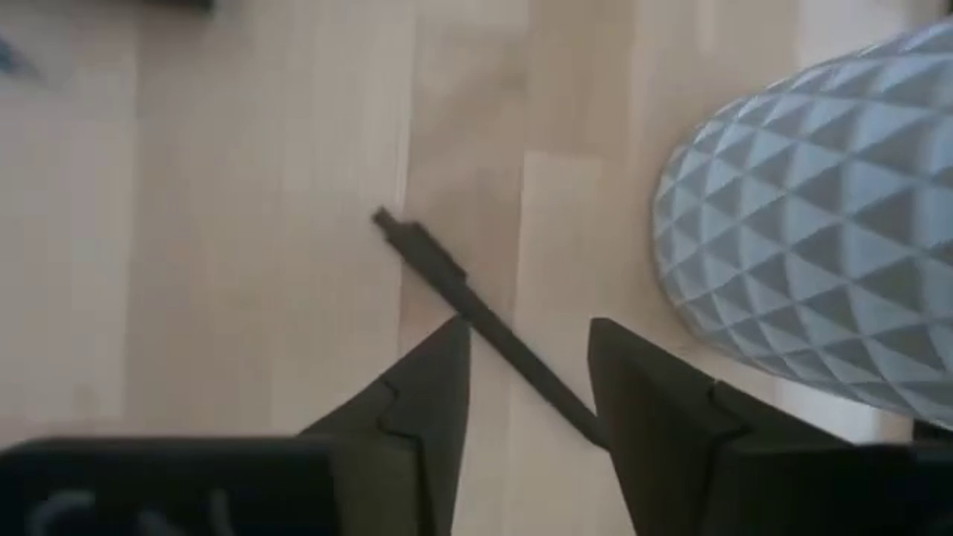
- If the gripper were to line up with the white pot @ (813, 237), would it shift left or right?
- right
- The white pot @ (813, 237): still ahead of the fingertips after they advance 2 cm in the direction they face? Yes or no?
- yes
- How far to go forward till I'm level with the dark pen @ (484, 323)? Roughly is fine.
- 8 cm
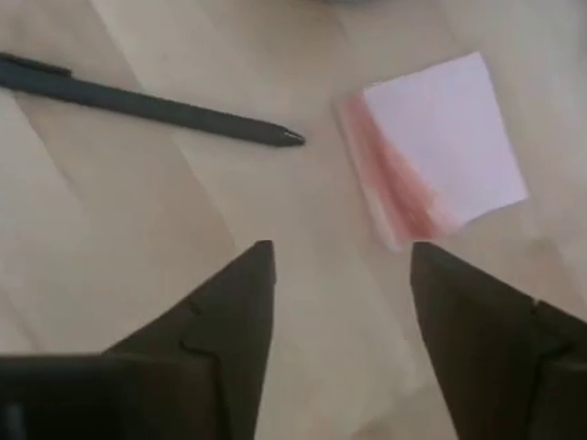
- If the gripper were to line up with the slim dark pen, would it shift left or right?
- left
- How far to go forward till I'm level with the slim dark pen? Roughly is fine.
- 9 cm
